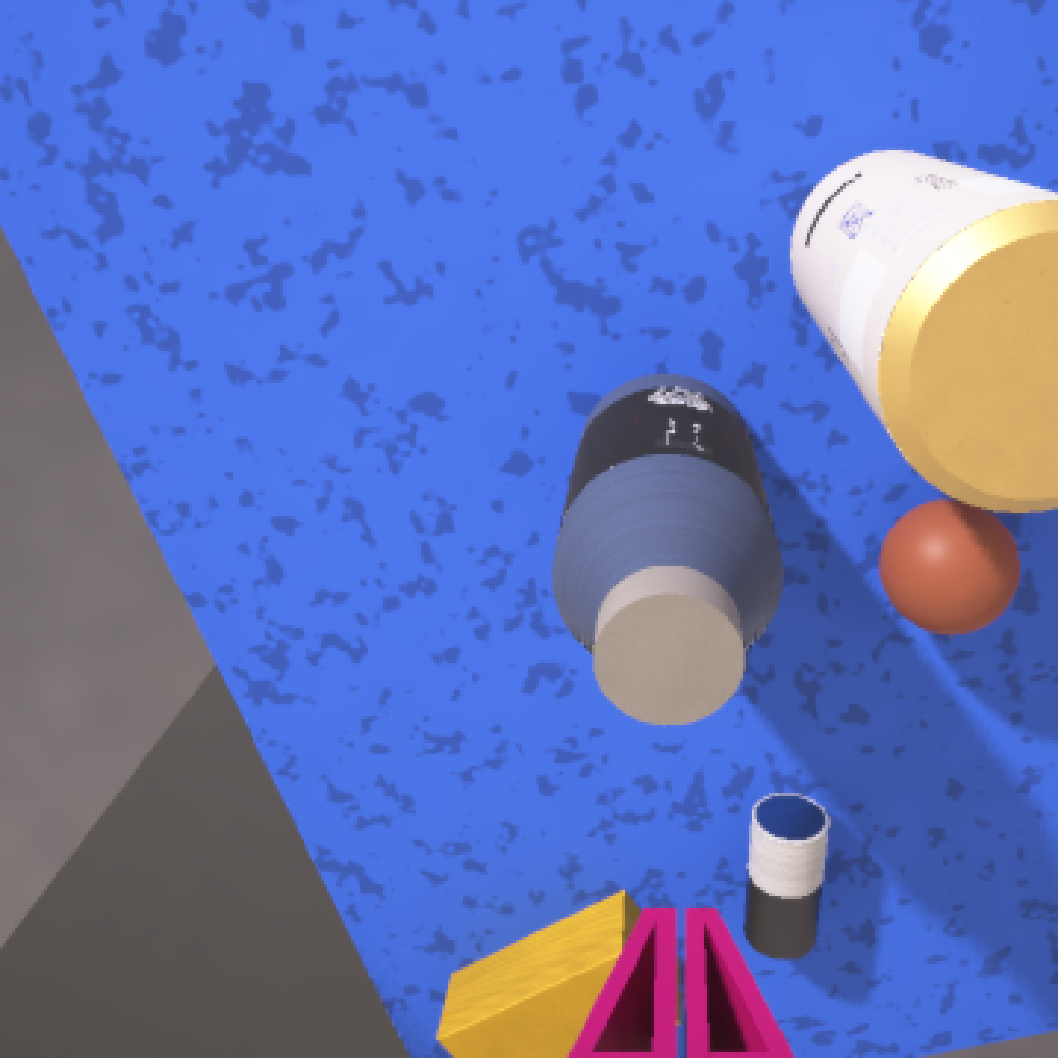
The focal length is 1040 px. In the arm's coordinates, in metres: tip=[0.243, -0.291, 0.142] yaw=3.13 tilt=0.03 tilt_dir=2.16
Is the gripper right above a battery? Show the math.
Battery: pixel (785, 876)
Spot straight below the gripper: (671, 611)
Gap right in the image ≈ 0.037 m
Gap up in the image ≈ -0.149 m
Image right, in the arm's axes = (cos(yaw), sin(yaw)) = (cos(3.13), sin(3.13)) = (-1.000, 0.012)
Image up, in the arm's axes = (-sin(yaw), cos(yaw)) = (-0.012, -1.000)
Move = gap right × image right + gap up × image up = 0.037 × (-1.000, 0.012) + (-0.149) × (-0.012, -1.000) = (-0.035, 0.149) m
Target = tip + move = (0.243, -0.291) + (-0.035, 0.149) = (0.208, -0.142) m
Distance to move = √((-0.035)² + 0.149²) = 0.153 m
Lined up (within 0.02 m)? 0.153 ≥ 0.02, so no
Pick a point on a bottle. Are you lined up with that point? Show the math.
Bottle: pixel (667, 549)
Spot straight below the gripper: (671, 611)
Gap right in the image ≈ 0.000 m
Gap up in the image ≈ 0.005 m
Image right, in the arm's axes = (cos(yaw), sin(yaw)) = (cos(3.13), sin(3.13)) = (-1.000, 0.012)
Image up, in the arm's axes = (-sin(yaw), cos(yaw)) = (-0.012, -1.000)
Move = gap right × image right + gap up × image up = 0.000 × (-1.000, 0.012) + 0.005 × (-0.012, -1.000) = (0.000, -0.005) m
Target = tip + move = (0.243, -0.291) + (0.000, -0.005) = (0.243, -0.296) m
Distance to move = √(0.000² + (-0.005)²) = 0.005 m
Lined up (within 0.02 m)? 0.005 < 0.02, so yes
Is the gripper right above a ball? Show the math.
Ball: pixel (950, 567)
Spot straight below the gripper: (671, 611)
Gap right in the image ≈ 0.078 m
Gap up in the image ≈ -0.031 m (measured in the arm's xy plane; from this camera angle, the point appears above the landing spot)
Image right, in the arm's axes = (cos(yaw), sin(yaw)) = (cos(3.13), sin(3.13)) = (-1.000, 0.012)
Image up, in the arm's axes = (-sin(yaw), cos(yaw)) = (-0.012, -1.000)
Move = gap right × image right + gap up × image up = 0.078 × (-1.000, 0.012) + (-0.031) × (-0.012, -1.000) = (-0.078, 0.032) m
Target = tip + move = (0.243, -0.291) + (-0.078, 0.032) = (0.165, -0.259) m
Distance to move = √((-0.078)² + 0.032²) = 0.084 m
Lined up (within 0.02 m)? 0.084 ≥ 0.02, so no
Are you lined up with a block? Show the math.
Block: pixel (537, 985)
Spot straight below the gripper: (671, 611)
Gap right in the image ≈ -0.047 m
Gap up in the image ≈ -0.194 m
Image right, in the arm's axes = (cos(yaw), sin(yaw)) = (cos(3.13), sin(3.13)) = (-1.000, 0.012)
Image up, in the arm's axes = (-sin(yaw), cos(yaw)) = (-0.012, -1.000)
Move = gap right × image right + gap up × image up = -0.047 × (-1.000, 0.012) + (-0.194) × (-0.012, -1.000) = (0.049, 0.193) m
Target = tip + move = (0.243, -0.291) + (0.049, 0.193) = (0.292, -0.098) m
Distance to move = √(0.049² + 0.193²) = 0.199 m
Lined up (within 0.02 m)? 0.199 ≥ 0.02, so no
